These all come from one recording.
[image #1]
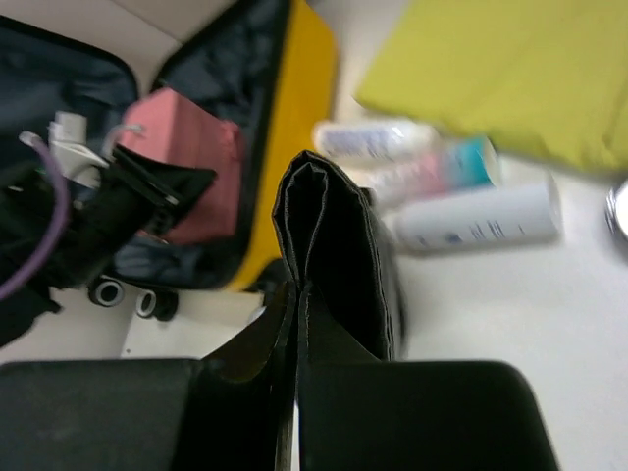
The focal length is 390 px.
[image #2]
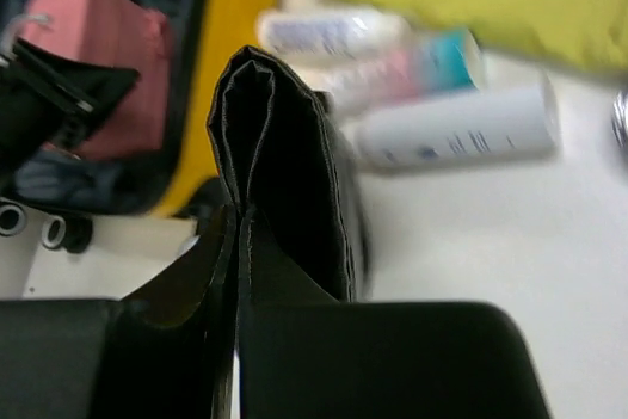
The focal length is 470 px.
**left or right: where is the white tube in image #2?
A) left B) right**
B)

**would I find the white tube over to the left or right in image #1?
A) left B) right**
B)

